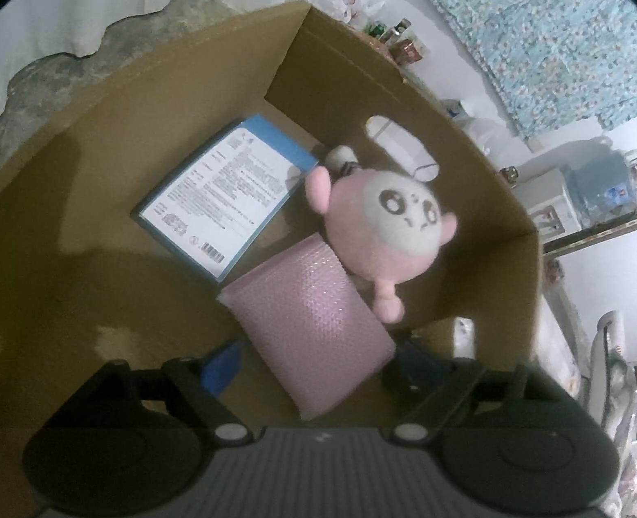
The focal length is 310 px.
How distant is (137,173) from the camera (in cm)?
16.1

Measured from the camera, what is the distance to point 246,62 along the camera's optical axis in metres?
0.182

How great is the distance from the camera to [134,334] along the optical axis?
0.165m

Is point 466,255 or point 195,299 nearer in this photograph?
point 195,299

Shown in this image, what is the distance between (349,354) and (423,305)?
0.120m

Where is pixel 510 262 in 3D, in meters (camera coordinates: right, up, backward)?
(0.174, -0.002, -0.238)

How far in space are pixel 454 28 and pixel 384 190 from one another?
1.458m

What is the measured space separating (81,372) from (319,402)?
0.158 meters

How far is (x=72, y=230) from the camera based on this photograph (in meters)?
0.126

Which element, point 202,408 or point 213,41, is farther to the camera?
point 213,41

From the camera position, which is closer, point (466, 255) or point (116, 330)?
point (116, 330)

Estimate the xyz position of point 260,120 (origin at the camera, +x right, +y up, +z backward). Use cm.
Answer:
(-4.8, 11.7, -23.5)

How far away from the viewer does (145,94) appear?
118mm

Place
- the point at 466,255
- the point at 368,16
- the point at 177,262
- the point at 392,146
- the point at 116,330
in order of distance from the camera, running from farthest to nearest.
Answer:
the point at 368,16
the point at 466,255
the point at 392,146
the point at 177,262
the point at 116,330

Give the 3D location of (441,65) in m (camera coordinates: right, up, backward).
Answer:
(0.617, 0.990, -1.233)

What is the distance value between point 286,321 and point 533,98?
162.7 cm

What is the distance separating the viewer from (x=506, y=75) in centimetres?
106.9

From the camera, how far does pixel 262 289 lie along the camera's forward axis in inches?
7.29

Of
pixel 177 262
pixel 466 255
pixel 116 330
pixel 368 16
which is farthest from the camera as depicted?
pixel 368 16

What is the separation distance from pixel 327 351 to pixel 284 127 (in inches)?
8.06

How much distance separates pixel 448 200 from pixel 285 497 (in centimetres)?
27.8

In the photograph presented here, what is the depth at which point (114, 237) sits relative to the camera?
173mm

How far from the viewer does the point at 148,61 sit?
10.5 centimetres
